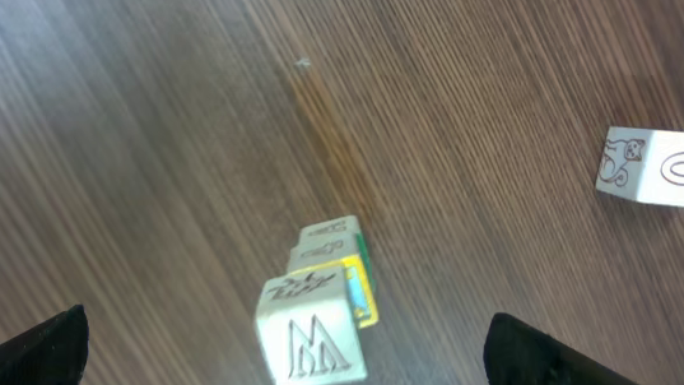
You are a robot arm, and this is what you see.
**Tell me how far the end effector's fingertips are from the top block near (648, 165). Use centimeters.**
17.2 centimeters

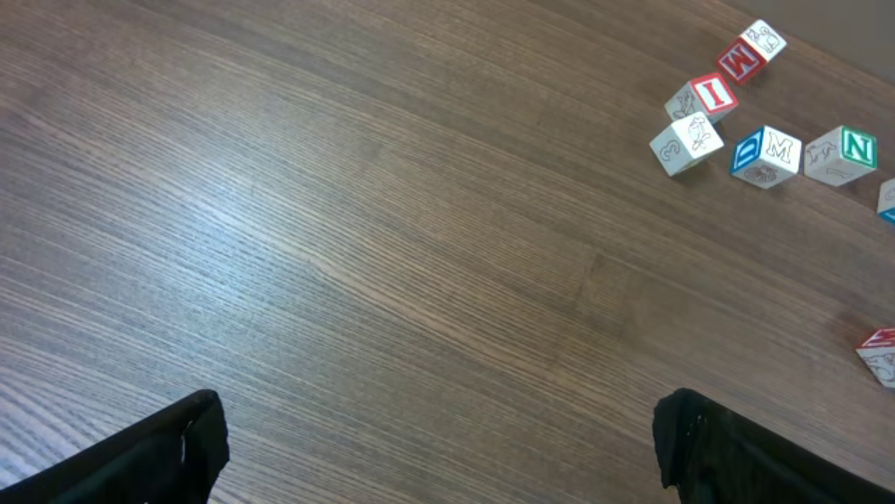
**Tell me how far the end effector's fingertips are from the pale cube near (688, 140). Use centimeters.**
29.6 centimeters

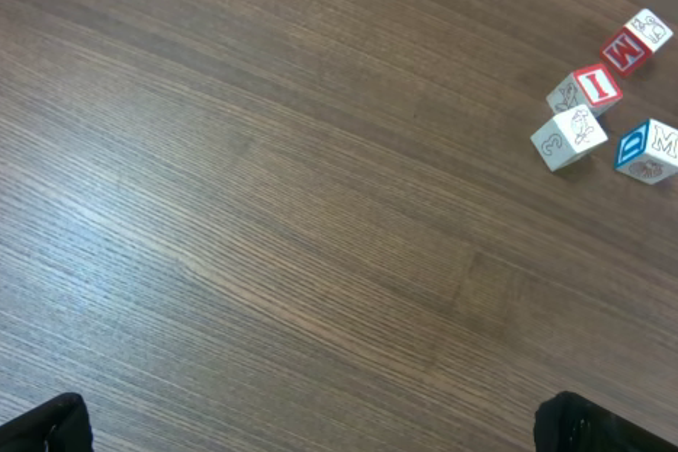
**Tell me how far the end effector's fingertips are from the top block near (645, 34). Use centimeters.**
40.3 centimeters

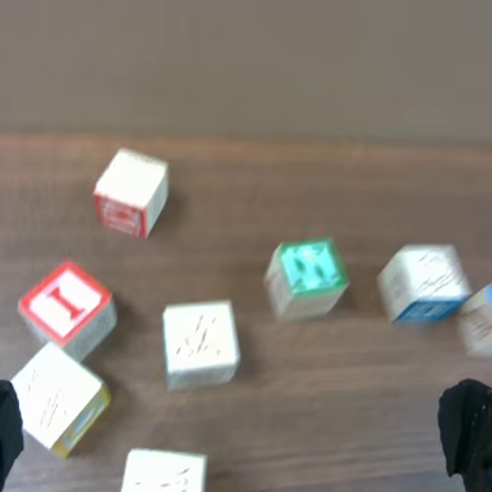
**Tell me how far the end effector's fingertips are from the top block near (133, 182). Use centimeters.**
17.3 centimeters

